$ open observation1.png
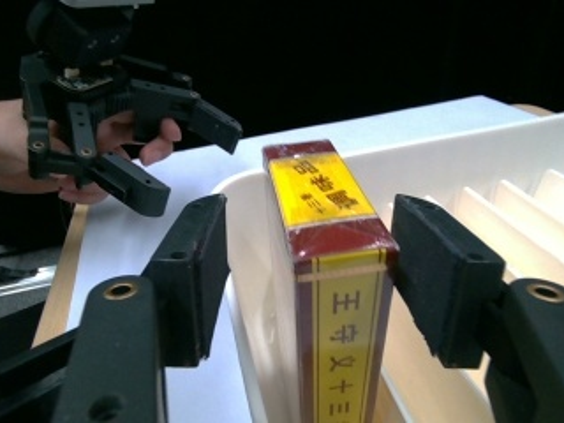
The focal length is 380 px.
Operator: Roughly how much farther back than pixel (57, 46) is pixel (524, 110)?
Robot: 25.3 cm
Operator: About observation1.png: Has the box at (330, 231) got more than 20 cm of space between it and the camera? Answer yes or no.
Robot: No
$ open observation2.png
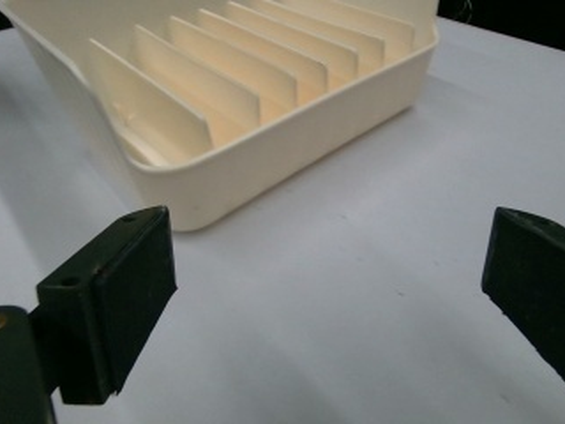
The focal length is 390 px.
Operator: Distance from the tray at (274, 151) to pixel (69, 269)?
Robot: 13.9 cm
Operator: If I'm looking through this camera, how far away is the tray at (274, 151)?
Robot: 19.6 cm
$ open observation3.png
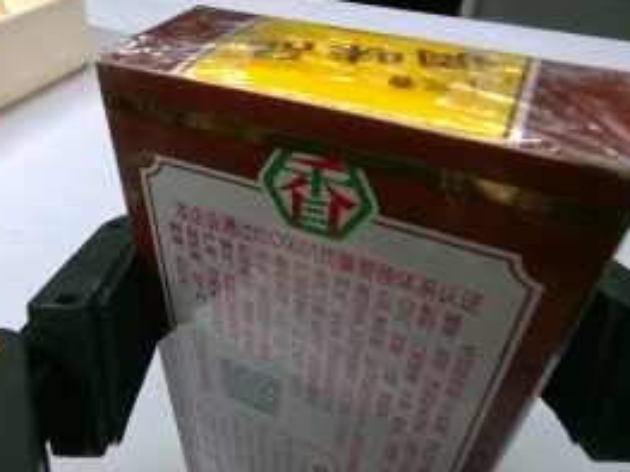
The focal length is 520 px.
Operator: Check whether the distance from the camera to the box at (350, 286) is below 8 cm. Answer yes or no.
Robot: Yes
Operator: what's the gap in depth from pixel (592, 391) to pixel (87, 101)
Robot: 23.2 cm
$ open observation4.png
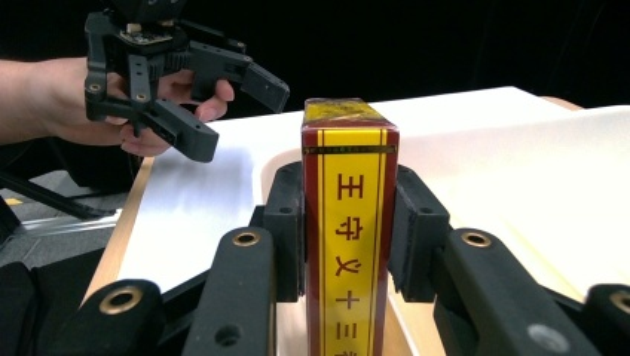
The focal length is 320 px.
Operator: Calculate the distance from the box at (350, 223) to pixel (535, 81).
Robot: 144.4 cm
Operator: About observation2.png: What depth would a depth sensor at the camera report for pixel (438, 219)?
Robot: 20.7 cm
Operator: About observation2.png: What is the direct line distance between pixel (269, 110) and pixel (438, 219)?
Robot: 11.2 cm
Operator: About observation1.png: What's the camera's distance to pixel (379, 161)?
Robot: 19.9 cm
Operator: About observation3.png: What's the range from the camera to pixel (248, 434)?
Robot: 8.8 cm
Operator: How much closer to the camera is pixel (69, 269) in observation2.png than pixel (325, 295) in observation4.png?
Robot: 3.1 cm
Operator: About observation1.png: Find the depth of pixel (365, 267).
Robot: 8.6 cm
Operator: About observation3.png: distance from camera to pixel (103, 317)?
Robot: 6.5 cm
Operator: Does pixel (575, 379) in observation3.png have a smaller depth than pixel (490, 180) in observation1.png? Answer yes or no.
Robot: Yes
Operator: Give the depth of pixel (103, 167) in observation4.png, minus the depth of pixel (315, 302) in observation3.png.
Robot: 138.8 cm
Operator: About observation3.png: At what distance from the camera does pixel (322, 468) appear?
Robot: 8.5 cm
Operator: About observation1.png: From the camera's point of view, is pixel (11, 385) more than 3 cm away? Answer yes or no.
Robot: Yes
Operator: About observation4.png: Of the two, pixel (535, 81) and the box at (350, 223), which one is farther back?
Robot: Pixel (535, 81)
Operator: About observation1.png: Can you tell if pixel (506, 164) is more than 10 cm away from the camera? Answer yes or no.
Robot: Yes
